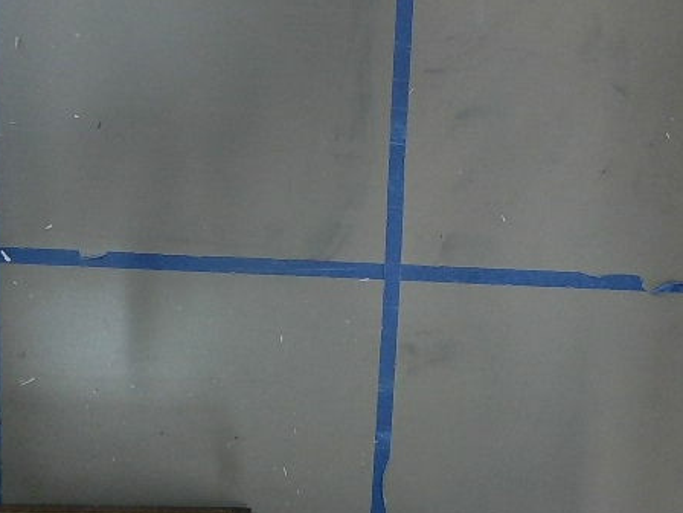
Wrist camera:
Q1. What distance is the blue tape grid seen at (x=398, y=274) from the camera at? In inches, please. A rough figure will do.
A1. 17

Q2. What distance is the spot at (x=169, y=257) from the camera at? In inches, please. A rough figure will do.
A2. 17

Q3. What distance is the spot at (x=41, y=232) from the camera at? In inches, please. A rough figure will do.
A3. 17

